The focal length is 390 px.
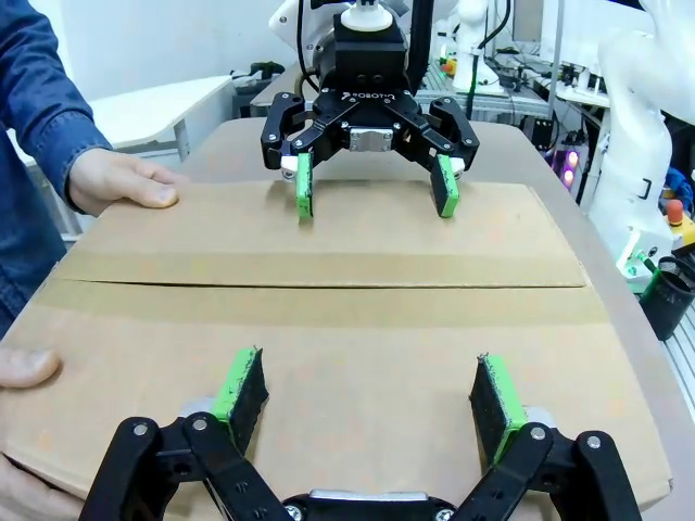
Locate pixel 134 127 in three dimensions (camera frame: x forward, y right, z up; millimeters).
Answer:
(814, -519, 335)

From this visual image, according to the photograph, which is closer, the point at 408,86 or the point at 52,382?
the point at 52,382

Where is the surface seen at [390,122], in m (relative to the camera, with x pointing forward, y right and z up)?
(0.267, 0.029, 0.102)

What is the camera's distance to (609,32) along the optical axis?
17.57 inches

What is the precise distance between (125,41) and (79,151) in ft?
5.93

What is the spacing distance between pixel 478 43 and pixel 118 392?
5.173 ft

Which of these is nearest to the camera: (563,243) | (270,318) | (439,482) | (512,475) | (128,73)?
(512,475)

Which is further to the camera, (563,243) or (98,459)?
(563,243)

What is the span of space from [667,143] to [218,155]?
2.375 ft

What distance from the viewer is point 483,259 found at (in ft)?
0.67

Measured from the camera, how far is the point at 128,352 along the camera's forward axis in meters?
0.16

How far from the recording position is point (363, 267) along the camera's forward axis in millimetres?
204

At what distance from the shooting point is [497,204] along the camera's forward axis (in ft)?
0.83

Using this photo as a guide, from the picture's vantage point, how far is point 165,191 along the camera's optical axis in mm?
275

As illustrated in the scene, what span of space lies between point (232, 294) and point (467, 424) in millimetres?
126

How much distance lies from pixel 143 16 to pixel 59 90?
73.86 inches

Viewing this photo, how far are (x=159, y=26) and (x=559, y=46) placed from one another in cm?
204.9

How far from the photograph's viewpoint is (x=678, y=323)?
43.5 centimetres

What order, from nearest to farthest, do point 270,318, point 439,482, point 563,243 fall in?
point 439,482 → point 270,318 → point 563,243

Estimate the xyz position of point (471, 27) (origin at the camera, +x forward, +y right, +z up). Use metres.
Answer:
(1.247, 0.463, 0.899)

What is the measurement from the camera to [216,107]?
2.48 metres

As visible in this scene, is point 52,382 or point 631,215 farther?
point 631,215

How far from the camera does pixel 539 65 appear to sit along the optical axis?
5.659ft
